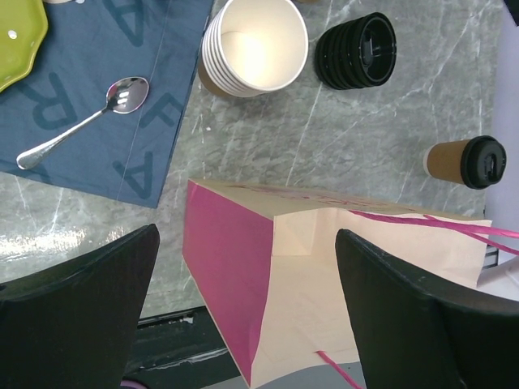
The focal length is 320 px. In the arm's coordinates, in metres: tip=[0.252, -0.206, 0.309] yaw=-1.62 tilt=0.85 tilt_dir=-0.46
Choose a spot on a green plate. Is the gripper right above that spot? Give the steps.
Green plate: at (24, 24)
Going straight down, the gripper lands at: (163, 184)
Gap right in the picture ≈ -0.139 m
Gap up in the picture ≈ 0.174 m
Picture right, in the arm's axes = (cos(yaw), sin(yaw)) = (cos(-1.62), sin(-1.62)) = (-0.049, -0.999)
Picture up, in the arm's axes = (-sin(yaw), cos(yaw)) = (0.999, -0.049)
Move = gap right × picture right + gap up × picture up = -0.139 × (-0.049, -0.999) + 0.174 × (0.999, -0.049) = (0.181, 0.130) m
Goal = tip + move = (0.252, -0.206) + (0.181, 0.130) = (0.433, -0.076) m
Distance to move = √(0.181² + 0.130²) = 0.223 m
Lined up (within 0.02 m)? 0.223 ≥ 0.02, so no
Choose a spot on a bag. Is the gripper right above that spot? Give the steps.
Bag: at (260, 242)
Going straight down, the gripper lands at: (163, 184)
Gap right in the picture ≈ 0.026 m
Gap up in the picture ≈ -0.017 m
Picture right, in the arm's axes = (cos(yaw), sin(yaw)) = (cos(-1.62), sin(-1.62)) = (-0.049, -0.999)
Picture up, in the arm's axes = (-sin(yaw), cos(yaw)) = (0.999, -0.049)
Move = gap right × picture right + gap up × picture up = 0.026 × (-0.049, -0.999) + (-0.017) × (0.999, -0.049) = (-0.018, -0.025) m
Goal = tip + move = (0.252, -0.206) + (-0.018, -0.025) = (0.234, -0.231) m
Distance to move = √((-0.018)² + (-0.025)²) = 0.031 m
Lined up (within 0.02 m)? 0.031 ≥ 0.02, so no
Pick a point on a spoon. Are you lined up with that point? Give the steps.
Spoon: at (126, 95)
Going straight down, the gripper lands at: (163, 184)
Gap right in the picture ≈ -0.041 m
Gap up in the picture ≈ 0.109 m
Picture right, in the arm's axes = (cos(yaw), sin(yaw)) = (cos(-1.62), sin(-1.62)) = (-0.049, -0.999)
Picture up, in the arm's axes = (-sin(yaw), cos(yaw)) = (0.999, -0.049)
Move = gap right × picture right + gap up × picture up = -0.041 × (-0.049, -0.999) + 0.109 × (0.999, -0.049) = (0.111, 0.036) m
Goal = tip + move = (0.252, -0.206) + (0.111, 0.036) = (0.363, -0.170) m
Distance to move = √(0.111² + 0.036²) = 0.117 m
Lined up (within 0.02 m)? 0.117 ≥ 0.02, so no
